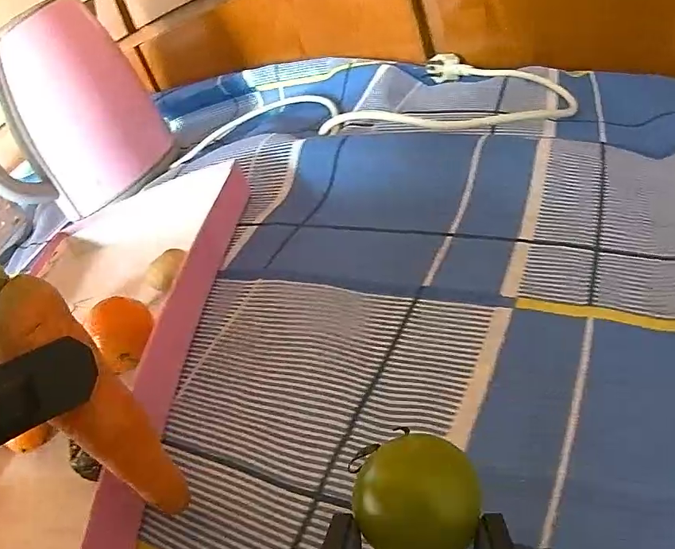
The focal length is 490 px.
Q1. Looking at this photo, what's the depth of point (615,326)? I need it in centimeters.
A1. 17.8

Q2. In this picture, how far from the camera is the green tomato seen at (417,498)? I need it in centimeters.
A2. 10.2

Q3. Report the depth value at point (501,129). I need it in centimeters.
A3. 31.7

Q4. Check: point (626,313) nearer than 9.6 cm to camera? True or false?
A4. false

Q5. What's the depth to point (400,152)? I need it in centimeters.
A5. 32.1

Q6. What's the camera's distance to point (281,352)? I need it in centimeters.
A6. 22.5

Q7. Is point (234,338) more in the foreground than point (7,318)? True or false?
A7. false

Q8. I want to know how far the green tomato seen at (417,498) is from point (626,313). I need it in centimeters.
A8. 13.7

